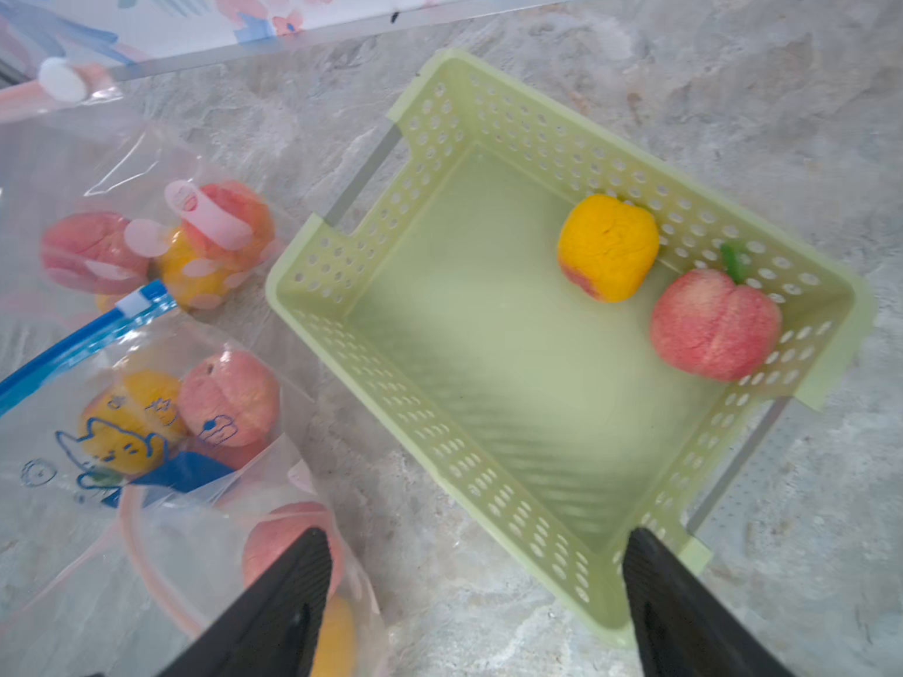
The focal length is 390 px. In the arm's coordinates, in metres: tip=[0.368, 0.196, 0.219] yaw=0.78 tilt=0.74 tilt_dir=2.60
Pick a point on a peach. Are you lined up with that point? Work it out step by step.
Peach: pixel (717, 322)
Going straight down, the gripper lands at: (543, 473)
Error right in the image ~ 0.111 m
Error up in the image ~ 0.088 m
Image right, in the arm's axes = (cos(yaw), sin(yaw)) = (cos(0.78), sin(0.78)) = (0.711, 0.703)
Image up, in the arm's axes = (-sin(yaw), cos(yaw)) = (-0.703, 0.711)
Move = error right * image right + error up * image up = 0.111 * (0.711, 0.703) + 0.088 * (-0.703, 0.711) = (0.017, 0.141) m
Target = tip + move = (0.368, 0.196) + (0.017, 0.141) = (0.385, 0.337) m
Length of the move = sqrt(0.017**2 + 0.141**2) = 0.142 m
Lined up (within 0.02 m)? 0.142 >= 0.02, so no
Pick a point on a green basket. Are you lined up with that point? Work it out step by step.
Green basket: pixel (514, 378)
Going straight down, the gripper lands at: (543, 473)
Error right in the image ~ -0.022 m
Error up in the image ~ 0.066 m
Image right, in the arm's axes = (cos(yaw), sin(yaw)) = (cos(0.78), sin(0.78)) = (0.711, 0.703)
Image up, in the arm's axes = (-sin(yaw), cos(yaw)) = (-0.703, 0.711)
Move = error right * image right + error up * image up = -0.022 * (0.711, 0.703) + 0.066 * (-0.703, 0.711) = (-0.062, 0.031) m
Target = tip + move = (0.368, 0.196) + (-0.062, 0.031) = (0.306, 0.227) m
Length of the move = sqrt((-0.062)**2 + 0.031**2) = 0.069 m
Lined up (within 0.02 m)? 0.069 >= 0.02, so no
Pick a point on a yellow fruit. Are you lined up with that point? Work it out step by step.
Yellow fruit: pixel (132, 424)
Going straight down, the gripper lands at: (543, 473)
Error right in the image ~ -0.249 m
Error up in the image ~ 0.030 m
Image right, in the arm's axes = (cos(yaw), sin(yaw)) = (cos(0.78), sin(0.78)) = (0.711, 0.703)
Image up, in the arm's axes = (-sin(yaw), cos(yaw)) = (-0.703, 0.711)
Move = error right * image right + error up * image up = -0.249 * (0.711, 0.703) + 0.030 * (-0.703, 0.711) = (-0.198, -0.154) m
Target = tip + move = (0.368, 0.196) + (-0.198, -0.154) = (0.170, 0.042) m
Length of the move = sqrt((-0.198)**2 + (-0.154)**2) = 0.251 m
Lined up (within 0.02 m)? 0.251 >= 0.02, so no
